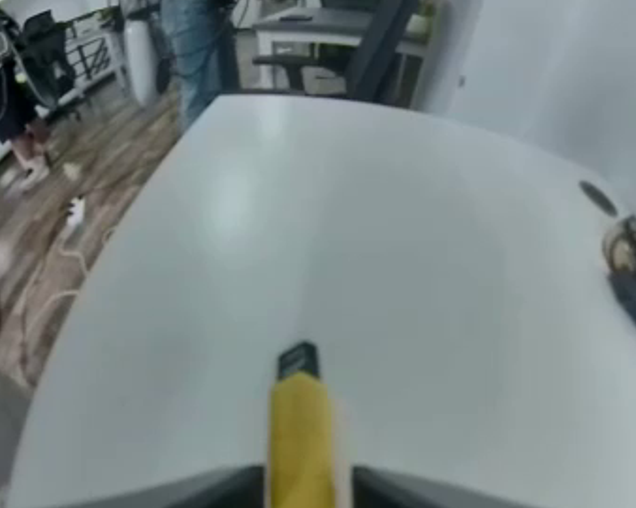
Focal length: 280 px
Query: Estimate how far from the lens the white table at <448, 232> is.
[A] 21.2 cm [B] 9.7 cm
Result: [A] 21.2 cm
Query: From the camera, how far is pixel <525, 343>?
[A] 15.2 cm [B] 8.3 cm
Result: [A] 15.2 cm
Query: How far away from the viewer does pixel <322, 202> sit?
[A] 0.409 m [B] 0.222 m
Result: [B] 0.222 m
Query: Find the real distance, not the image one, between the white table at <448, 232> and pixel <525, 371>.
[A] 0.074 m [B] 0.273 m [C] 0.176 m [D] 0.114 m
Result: [D] 0.114 m
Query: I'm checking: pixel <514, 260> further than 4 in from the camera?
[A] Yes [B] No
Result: [A] Yes
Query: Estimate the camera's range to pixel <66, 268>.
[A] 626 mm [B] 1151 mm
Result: [B] 1151 mm
